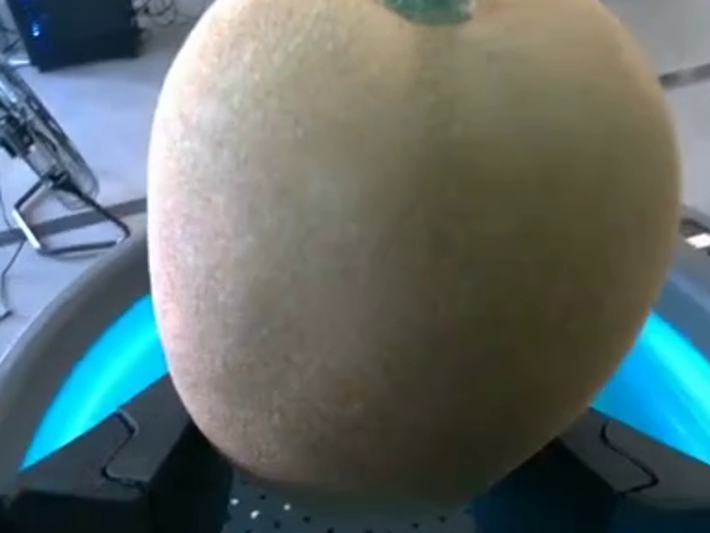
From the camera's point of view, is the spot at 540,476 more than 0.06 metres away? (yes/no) Yes.
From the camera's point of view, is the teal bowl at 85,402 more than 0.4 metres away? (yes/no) No.
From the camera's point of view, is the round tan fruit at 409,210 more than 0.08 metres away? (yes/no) No.
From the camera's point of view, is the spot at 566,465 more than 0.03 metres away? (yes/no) Yes.
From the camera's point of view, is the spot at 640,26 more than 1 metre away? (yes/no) Yes.
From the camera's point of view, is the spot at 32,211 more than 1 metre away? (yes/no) Yes.
